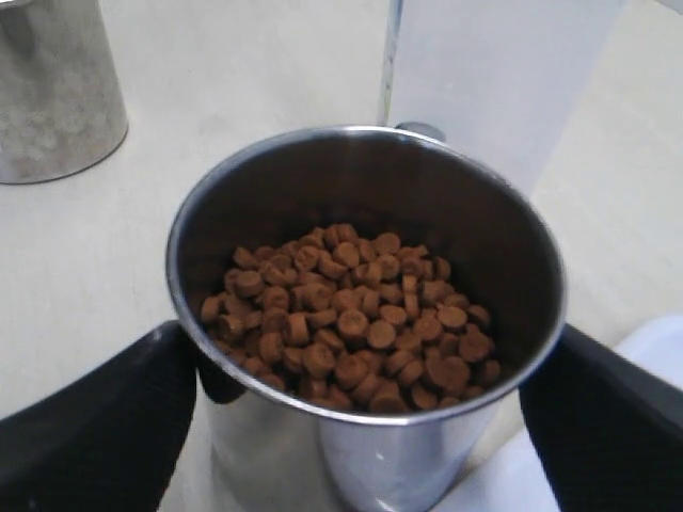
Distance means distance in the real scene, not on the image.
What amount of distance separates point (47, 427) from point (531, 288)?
9.4 cm

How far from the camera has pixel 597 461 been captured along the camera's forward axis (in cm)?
8.9

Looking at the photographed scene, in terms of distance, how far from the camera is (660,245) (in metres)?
0.240

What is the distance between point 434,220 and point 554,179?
15.0cm

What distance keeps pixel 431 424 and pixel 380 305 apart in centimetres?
4.8

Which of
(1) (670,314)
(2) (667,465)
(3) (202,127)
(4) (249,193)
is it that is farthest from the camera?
(3) (202,127)

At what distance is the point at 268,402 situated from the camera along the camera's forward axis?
81 millimetres

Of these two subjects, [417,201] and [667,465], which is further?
[417,201]

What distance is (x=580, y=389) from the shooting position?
0.307ft

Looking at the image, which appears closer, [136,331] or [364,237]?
[364,237]

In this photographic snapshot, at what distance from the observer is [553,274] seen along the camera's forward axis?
109 millimetres

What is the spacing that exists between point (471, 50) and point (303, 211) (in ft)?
0.234

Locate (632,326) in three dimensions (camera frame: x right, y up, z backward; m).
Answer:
(0.113, -0.036, -0.206)

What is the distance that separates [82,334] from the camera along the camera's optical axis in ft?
0.587

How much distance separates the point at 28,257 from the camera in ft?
0.655

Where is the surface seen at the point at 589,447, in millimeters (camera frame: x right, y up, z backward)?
(43, -37, -91)

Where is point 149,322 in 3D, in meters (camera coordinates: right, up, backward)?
(-0.067, -0.031, -0.185)

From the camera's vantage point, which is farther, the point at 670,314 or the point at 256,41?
the point at 256,41

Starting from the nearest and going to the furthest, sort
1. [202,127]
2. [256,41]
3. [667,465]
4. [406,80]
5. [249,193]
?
[667,465]
[249,193]
[406,80]
[202,127]
[256,41]

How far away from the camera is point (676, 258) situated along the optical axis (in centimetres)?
23.5

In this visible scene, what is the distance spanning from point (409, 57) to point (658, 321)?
141mm

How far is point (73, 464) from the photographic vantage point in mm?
70

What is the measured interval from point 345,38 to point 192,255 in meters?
0.275
